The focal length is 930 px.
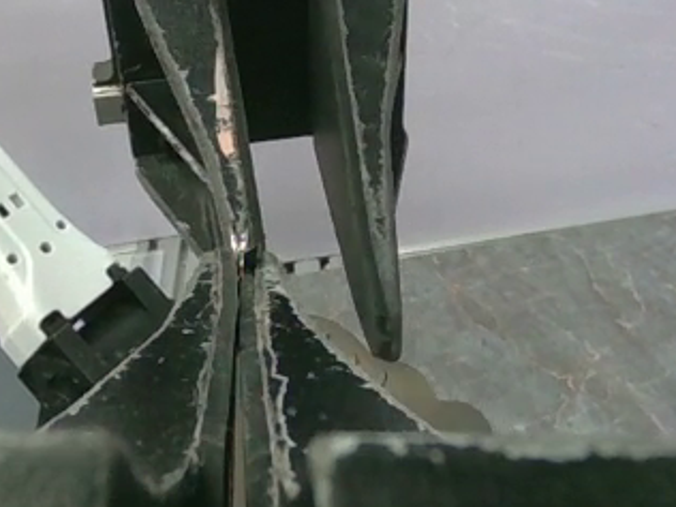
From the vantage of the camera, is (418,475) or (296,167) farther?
(296,167)

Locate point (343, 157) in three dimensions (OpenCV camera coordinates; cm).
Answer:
(0.1, -1.9, 18.1)

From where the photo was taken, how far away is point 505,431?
0.57 m

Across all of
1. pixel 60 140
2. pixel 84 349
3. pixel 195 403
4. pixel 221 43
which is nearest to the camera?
pixel 195 403

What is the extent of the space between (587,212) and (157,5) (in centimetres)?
71.0

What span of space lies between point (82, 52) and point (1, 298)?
324mm

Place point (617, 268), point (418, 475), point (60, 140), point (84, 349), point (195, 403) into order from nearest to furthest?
point (418, 475)
point (195, 403)
point (84, 349)
point (617, 268)
point (60, 140)

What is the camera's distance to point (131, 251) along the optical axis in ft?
2.66

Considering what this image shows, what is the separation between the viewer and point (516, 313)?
0.67 metres

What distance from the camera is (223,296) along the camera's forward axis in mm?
120

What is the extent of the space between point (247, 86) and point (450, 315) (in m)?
0.47

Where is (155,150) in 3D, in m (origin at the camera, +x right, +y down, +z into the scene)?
(-0.045, -0.025, 0.221)

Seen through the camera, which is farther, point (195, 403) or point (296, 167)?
point (296, 167)

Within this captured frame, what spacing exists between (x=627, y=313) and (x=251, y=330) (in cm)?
58.0

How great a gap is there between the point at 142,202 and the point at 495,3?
341mm

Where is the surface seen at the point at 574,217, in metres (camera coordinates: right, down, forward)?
(0.189, -0.031, 0.769)

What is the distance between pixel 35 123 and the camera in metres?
0.75

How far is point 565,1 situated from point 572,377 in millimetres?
304

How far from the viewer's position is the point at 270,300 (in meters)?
0.12

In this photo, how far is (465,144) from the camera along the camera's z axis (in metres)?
0.79

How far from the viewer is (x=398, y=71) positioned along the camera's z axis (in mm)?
184

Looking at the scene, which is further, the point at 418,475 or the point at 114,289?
the point at 114,289

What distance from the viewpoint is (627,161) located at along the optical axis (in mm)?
812
